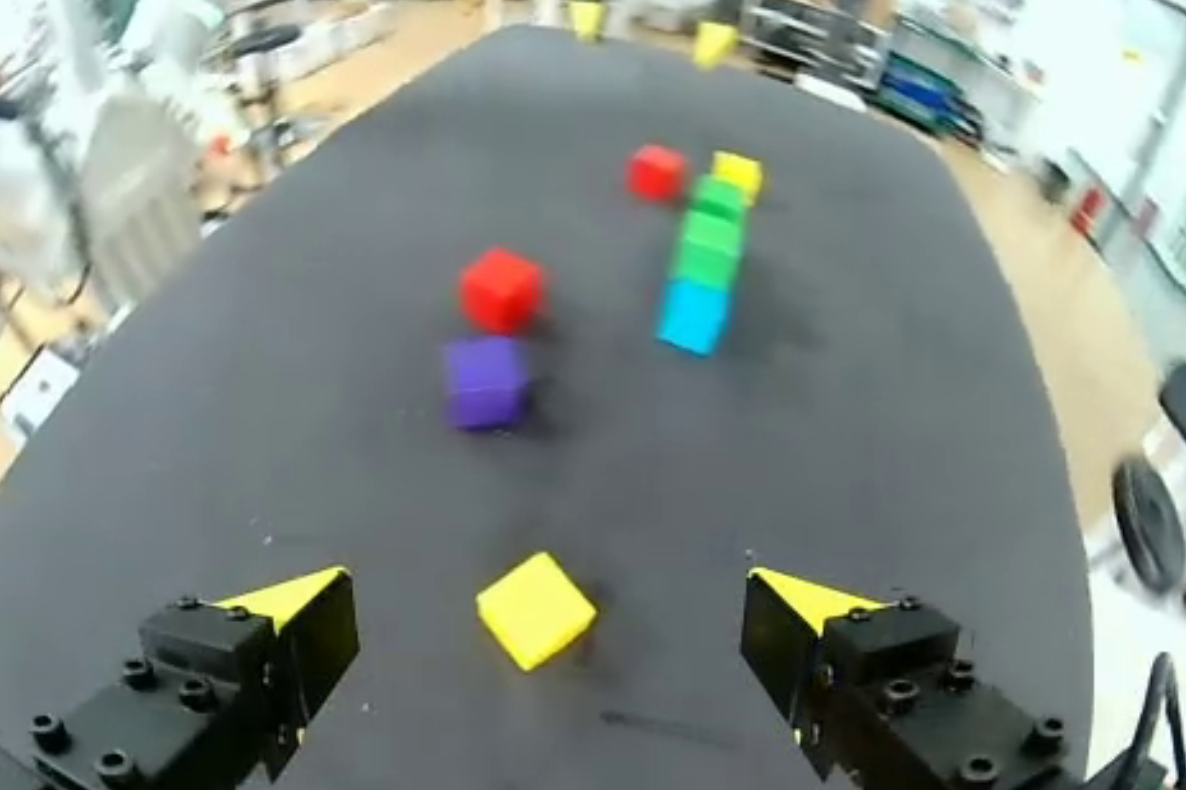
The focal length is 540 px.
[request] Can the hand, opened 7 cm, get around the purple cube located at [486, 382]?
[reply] yes
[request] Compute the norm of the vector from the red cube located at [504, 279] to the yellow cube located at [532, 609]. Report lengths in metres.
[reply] 0.168 m
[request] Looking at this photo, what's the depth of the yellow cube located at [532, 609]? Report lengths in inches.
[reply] 6.9 in
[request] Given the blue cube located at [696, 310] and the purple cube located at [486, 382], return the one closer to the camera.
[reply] the purple cube
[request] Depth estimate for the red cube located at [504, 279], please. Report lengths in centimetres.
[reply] 27.6 cm
